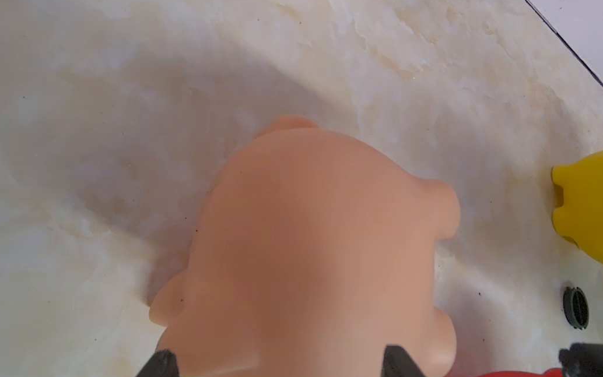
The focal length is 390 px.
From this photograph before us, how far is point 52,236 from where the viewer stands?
0.164 m

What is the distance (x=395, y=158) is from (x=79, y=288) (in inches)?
8.70

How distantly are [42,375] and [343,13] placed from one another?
27.2 cm

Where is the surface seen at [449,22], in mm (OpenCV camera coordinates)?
(140, -150, 374)

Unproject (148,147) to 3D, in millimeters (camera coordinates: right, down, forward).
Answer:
(-78, -20, 192)

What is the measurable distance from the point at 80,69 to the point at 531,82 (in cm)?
46.1

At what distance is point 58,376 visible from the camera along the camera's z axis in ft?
0.528

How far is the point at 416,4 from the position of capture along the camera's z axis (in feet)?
1.136

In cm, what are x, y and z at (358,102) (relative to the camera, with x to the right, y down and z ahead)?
(4.1, -6.0, 28.6)

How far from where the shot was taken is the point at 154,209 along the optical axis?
19.1 cm

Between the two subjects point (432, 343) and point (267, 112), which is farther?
point (267, 112)

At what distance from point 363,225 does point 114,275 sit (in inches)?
4.59

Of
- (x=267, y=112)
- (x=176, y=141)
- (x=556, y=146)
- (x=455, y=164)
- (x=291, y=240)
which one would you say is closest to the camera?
(x=291, y=240)

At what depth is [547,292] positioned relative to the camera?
0.400 metres

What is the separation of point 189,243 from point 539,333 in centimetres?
33.7

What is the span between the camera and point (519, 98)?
0.431m

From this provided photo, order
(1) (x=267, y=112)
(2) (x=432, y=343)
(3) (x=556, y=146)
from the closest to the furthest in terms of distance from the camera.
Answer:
1. (2) (x=432, y=343)
2. (1) (x=267, y=112)
3. (3) (x=556, y=146)

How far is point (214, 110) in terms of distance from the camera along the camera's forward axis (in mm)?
216

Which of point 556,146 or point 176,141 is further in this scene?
point 556,146

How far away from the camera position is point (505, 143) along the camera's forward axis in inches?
15.72

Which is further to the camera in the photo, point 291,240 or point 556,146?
point 556,146

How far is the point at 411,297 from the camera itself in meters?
0.142

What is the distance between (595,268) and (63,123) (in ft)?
1.752
